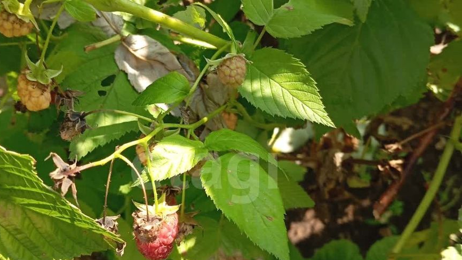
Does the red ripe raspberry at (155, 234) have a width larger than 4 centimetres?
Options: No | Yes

No

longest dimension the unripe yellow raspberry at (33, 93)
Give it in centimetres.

1.7 centimetres

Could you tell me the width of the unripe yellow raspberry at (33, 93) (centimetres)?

1.2 centimetres

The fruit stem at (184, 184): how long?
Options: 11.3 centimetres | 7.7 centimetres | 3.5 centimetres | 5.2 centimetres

3.5 centimetres

